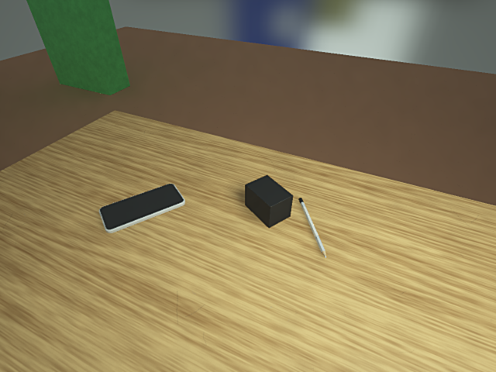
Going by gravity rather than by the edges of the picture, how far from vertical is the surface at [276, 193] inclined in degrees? 90
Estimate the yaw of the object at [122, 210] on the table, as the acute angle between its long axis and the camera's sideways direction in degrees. 32
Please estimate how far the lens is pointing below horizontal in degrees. 39
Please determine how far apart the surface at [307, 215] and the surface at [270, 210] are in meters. 0.081
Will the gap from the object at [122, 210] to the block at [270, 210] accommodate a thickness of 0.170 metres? no
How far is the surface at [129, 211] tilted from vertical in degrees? 90
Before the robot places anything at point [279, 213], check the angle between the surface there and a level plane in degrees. 90
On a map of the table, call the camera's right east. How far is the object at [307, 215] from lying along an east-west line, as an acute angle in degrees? 81
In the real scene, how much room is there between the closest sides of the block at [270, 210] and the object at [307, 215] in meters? 0.026
